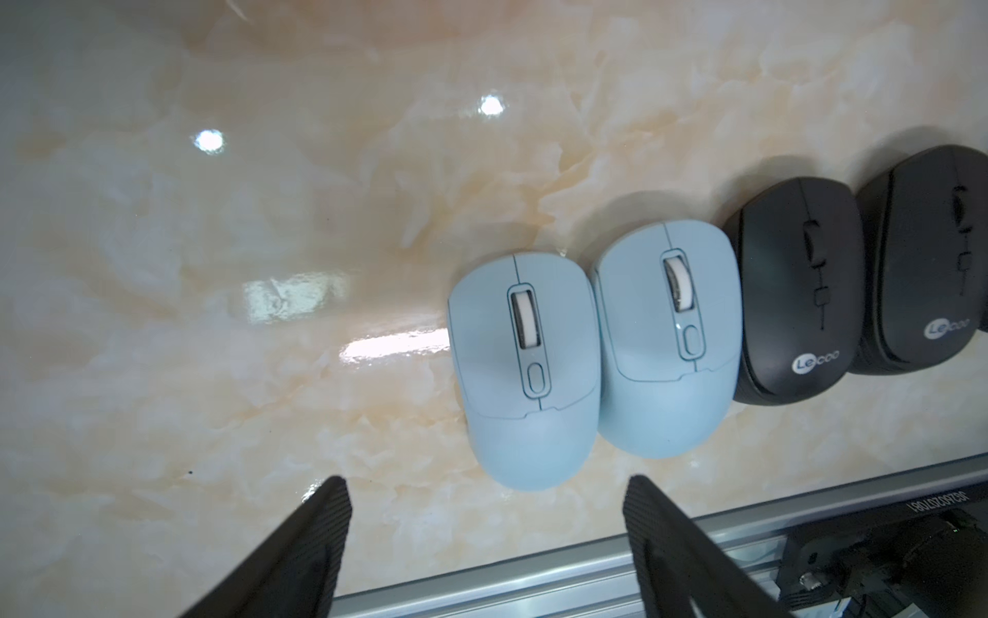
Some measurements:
[request] In the end effector frame, what up/down move lines me up with the light blue mouse seen at (523, 310) in centimetres? Format: JSON Positive means down.
[reply] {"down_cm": -2.8}
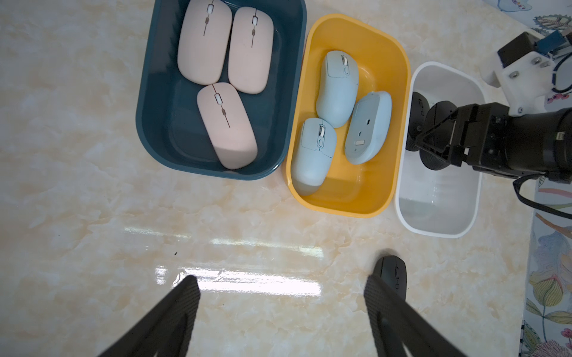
[request] In the end effector frame, what up/down move lines me up with the blue bin seen at (171, 130) in centimetres? Format: JSON Use signs: + is down.
[reply] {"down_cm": -1.7}
